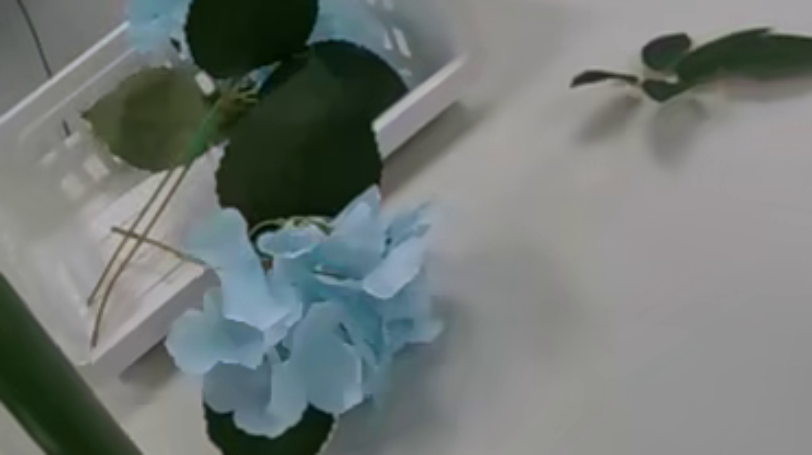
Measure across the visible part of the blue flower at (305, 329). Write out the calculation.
Real size ≈ 8.7 cm
Opposite edges: (291, 225), (317, 407)
Size in pixels = √((317 - 291)² + (407 - 225)²) = 184 px
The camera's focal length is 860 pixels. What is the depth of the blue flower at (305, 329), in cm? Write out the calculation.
Depth = focal length × real size / size in pixels = 860 × 8.7 / 184 = 40.7 cm
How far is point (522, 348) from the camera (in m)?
0.431
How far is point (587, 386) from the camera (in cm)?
39.7
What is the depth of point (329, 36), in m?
0.616
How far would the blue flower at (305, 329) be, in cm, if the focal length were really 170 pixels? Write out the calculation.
Depth = focal length × real size / size in pixels = 170 × 8.7 / 184 = 8.0 cm
